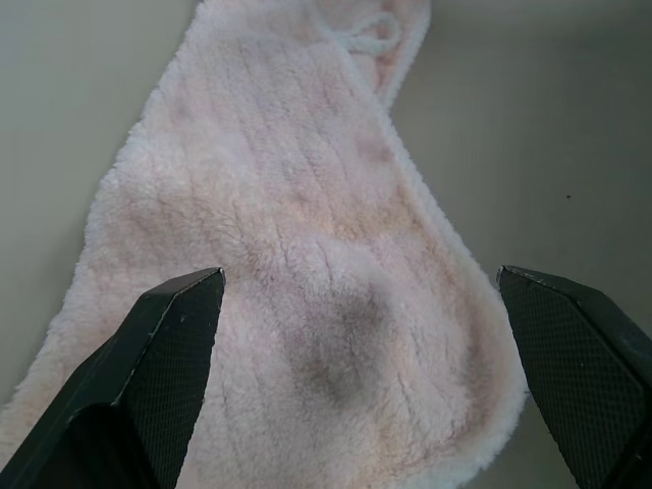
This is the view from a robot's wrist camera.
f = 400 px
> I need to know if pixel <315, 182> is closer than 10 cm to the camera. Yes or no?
no
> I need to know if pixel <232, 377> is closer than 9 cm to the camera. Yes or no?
no
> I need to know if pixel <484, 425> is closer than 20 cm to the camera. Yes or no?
yes
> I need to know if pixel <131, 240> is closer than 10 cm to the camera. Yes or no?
no
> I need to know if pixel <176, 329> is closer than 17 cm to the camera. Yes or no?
yes
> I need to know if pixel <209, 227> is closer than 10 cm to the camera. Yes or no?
no
